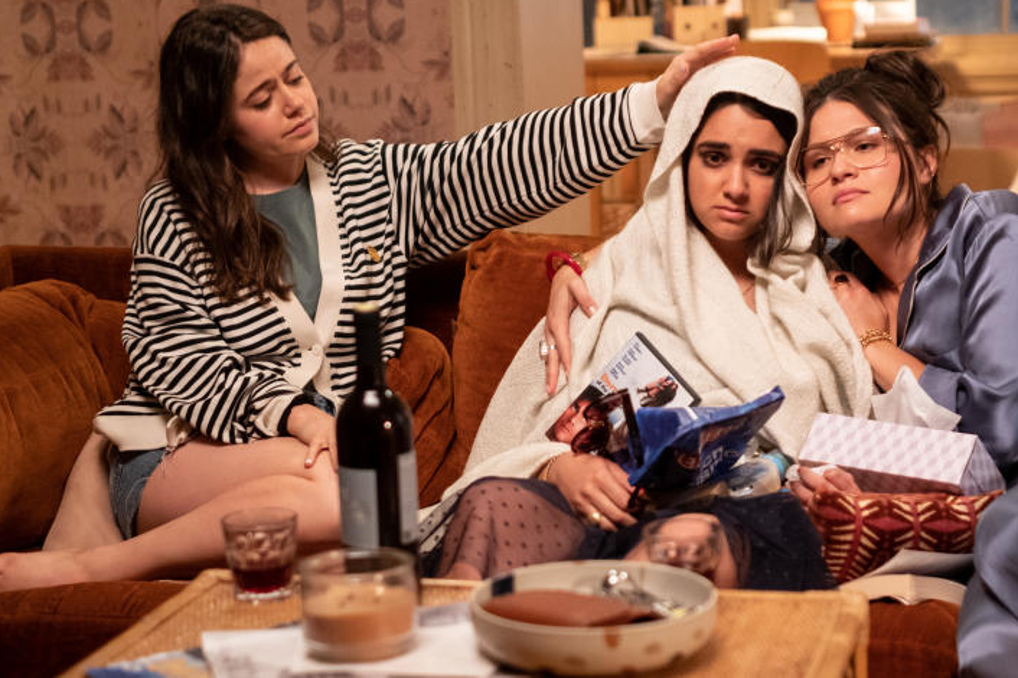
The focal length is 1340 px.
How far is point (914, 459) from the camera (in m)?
1.938
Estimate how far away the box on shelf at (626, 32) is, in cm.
638.7
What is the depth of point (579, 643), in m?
1.231
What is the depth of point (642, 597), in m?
1.371
